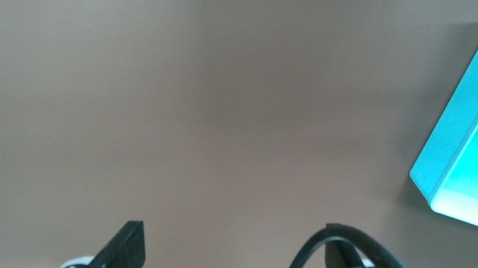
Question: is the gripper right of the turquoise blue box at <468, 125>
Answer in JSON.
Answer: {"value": false}

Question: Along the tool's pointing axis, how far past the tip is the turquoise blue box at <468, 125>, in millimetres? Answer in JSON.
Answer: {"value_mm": 291}

